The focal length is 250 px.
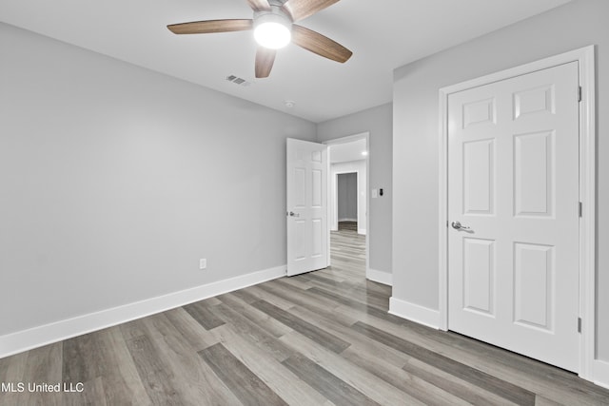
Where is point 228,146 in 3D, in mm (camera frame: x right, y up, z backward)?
(-978, 726, -3293)

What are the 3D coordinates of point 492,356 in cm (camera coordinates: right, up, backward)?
(141, -115, -191)

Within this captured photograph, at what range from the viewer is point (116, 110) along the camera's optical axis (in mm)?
2445

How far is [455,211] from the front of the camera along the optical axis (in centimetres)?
226

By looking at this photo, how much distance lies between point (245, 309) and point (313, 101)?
2764mm

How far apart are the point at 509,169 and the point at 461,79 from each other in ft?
2.87

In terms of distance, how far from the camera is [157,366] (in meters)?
1.82

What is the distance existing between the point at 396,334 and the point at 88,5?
3.43 metres

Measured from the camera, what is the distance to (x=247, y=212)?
3.50 meters

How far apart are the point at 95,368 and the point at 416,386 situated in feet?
7.20

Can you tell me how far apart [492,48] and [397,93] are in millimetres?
806

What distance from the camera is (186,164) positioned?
9.55 feet

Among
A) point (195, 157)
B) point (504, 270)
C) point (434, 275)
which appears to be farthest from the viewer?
point (195, 157)

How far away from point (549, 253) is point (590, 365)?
712 millimetres

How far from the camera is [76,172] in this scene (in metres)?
2.24

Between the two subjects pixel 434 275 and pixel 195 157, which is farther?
pixel 195 157

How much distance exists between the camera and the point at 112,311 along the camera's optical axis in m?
2.41

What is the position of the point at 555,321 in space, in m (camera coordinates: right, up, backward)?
(1.75, -0.83, -1.78)

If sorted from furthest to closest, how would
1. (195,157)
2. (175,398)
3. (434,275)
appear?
(195,157)
(434,275)
(175,398)

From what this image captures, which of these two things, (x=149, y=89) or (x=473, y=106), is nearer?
(x=473, y=106)

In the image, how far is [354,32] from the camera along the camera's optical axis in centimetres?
207

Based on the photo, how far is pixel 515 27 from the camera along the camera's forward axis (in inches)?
75.9
